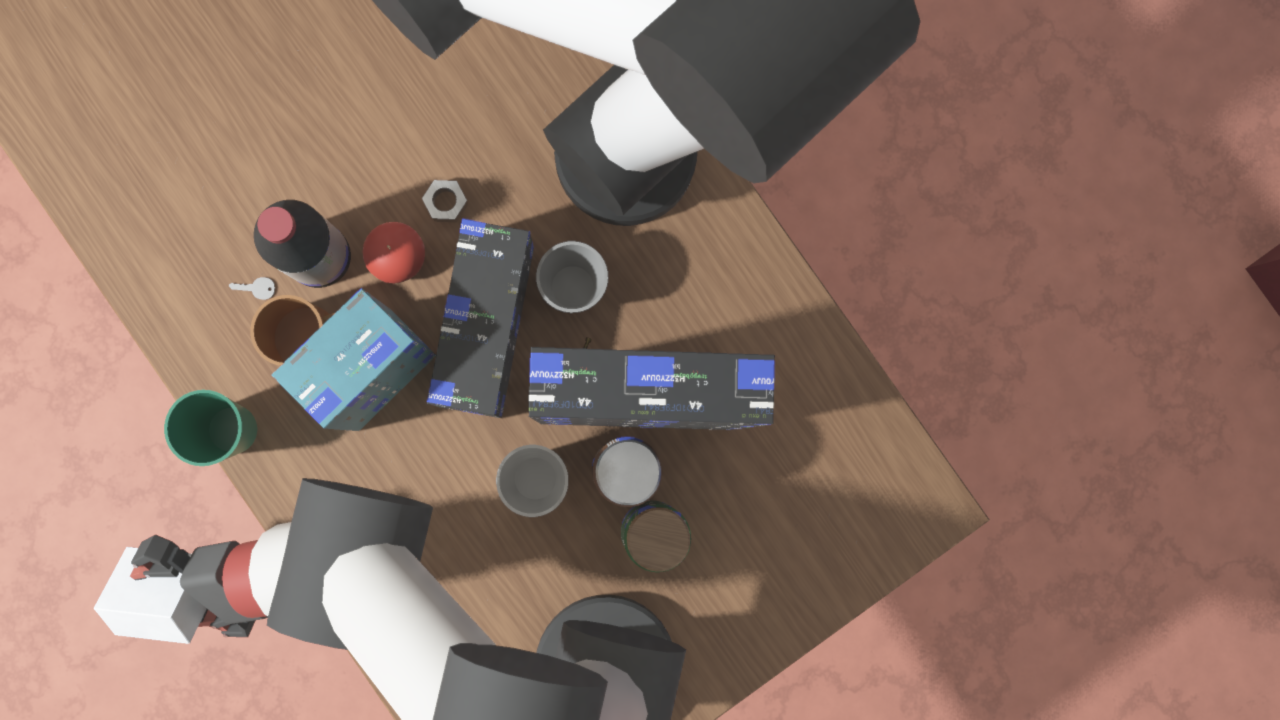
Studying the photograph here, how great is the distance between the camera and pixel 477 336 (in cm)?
117.9

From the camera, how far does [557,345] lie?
4.213 ft

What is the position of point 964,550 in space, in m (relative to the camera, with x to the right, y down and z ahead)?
(0.535, 0.314, 2.086)

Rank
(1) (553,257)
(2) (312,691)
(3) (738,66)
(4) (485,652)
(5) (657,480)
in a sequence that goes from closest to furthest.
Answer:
(3) (738,66) → (4) (485,652) → (5) (657,480) → (1) (553,257) → (2) (312,691)

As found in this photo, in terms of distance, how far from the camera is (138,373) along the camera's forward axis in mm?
2045

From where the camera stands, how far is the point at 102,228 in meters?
1.272

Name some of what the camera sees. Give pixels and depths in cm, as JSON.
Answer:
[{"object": "box", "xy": [651, 388], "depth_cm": 99.3}]

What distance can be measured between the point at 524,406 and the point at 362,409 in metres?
0.173

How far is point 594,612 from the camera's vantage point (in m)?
1.232

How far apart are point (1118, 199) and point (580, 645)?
148.7cm

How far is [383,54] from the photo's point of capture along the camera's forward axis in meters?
1.297

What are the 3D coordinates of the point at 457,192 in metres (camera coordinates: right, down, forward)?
(-0.183, -0.168, 1.270)

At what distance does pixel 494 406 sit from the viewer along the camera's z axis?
3.856 ft

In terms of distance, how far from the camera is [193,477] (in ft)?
6.686

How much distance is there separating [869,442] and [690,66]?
704 millimetres

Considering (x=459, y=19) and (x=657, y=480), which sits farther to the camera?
(x=657, y=480)

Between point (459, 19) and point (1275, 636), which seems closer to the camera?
point (459, 19)

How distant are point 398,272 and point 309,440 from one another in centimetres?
19.4
